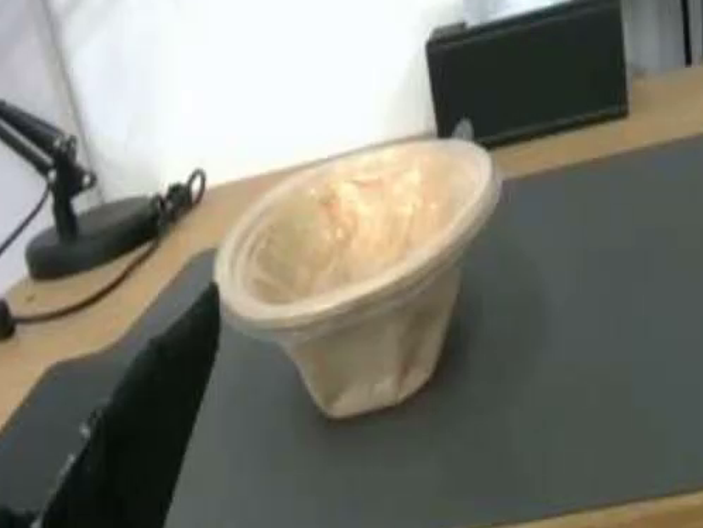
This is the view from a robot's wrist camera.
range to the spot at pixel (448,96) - 0.70 m
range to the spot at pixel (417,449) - 0.32 m
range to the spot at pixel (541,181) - 0.58 m
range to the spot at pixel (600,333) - 0.36 m
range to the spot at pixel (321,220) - 0.44 m
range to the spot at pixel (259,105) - 0.90 m
